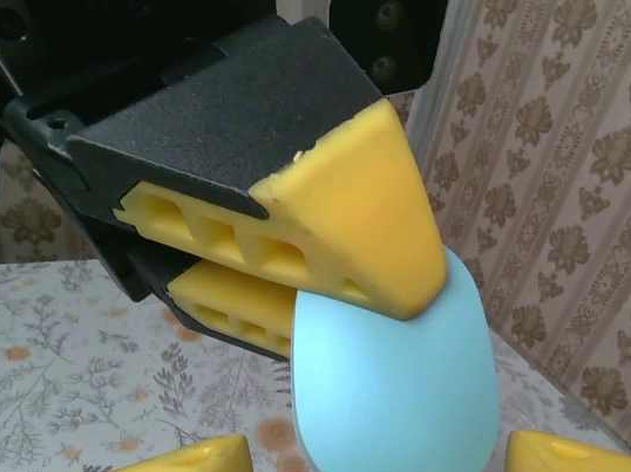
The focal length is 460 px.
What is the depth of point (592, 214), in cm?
60.9
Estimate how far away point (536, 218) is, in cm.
68.2
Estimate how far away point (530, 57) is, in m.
0.669
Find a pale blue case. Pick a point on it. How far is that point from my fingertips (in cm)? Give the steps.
Where the fingertips would meet: pixel (379, 454), depth ~ 9.3 cm
Pale blue case: pixel (395, 397), depth ~ 8.4 cm
Ahead = object depth - fingertip depth = 8.4 - 9.3 = -0.9 cm
Right of the fingertips ~ 0.3 cm
Down from the fingertips ~ -1.4 cm
Distance = sqrt(ahead**2 + right**2 + down**2) = sqrt((-0.9)**2 + 0.3**2 + (-1.4)**2) = 1.7 cm
